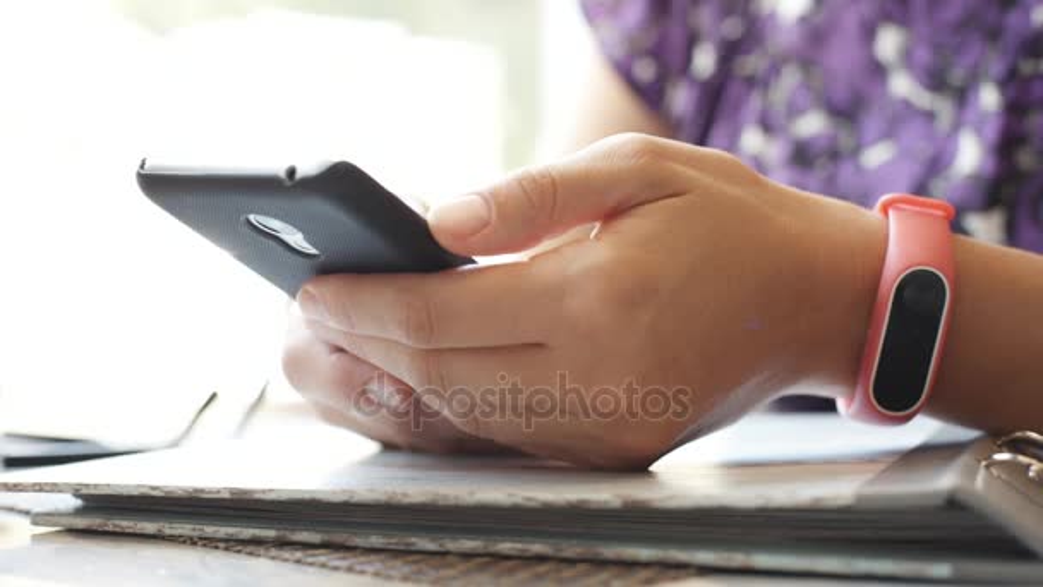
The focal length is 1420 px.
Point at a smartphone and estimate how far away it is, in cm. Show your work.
Location: (299, 218)
Edge pixels: (138, 184), (470, 260)
Apparent span = sqrt((470 - 138)^2 + (260 - 184)^2) = 341 px
Real span: about 9.5 cm
Distance = focal length * real span / apparent span = 1420 * 9.5 / 341 = 39.6 cm
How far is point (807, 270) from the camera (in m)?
0.454
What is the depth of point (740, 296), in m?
0.434
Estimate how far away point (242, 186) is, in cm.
37.9
